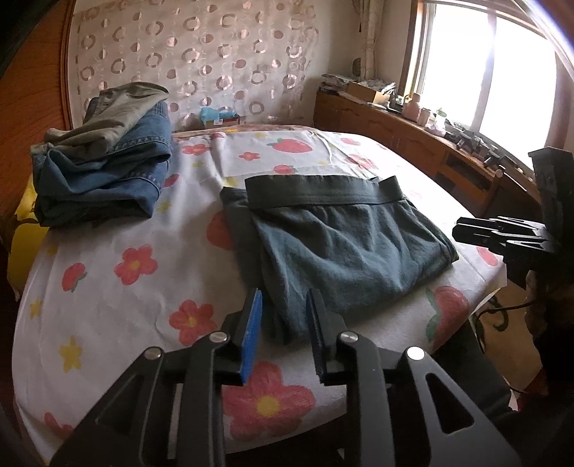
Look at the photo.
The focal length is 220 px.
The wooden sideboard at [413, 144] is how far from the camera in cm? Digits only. 119.4
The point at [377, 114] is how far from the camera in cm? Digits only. 137.9
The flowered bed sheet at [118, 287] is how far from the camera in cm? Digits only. 13.9
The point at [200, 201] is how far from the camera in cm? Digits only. 23.1
